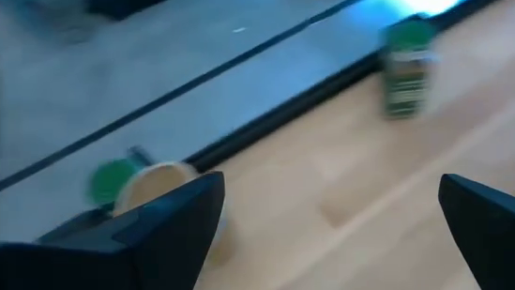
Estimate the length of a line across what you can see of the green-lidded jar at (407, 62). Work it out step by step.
Physical span ≈ 11.1 cm
Edge pixels: (401, 117), (412, 19)
Span in the image = √((412 - 401)² + (117 - 19)²) = 99 px
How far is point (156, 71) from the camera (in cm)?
185.9
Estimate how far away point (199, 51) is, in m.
1.93
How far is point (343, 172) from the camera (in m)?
0.34
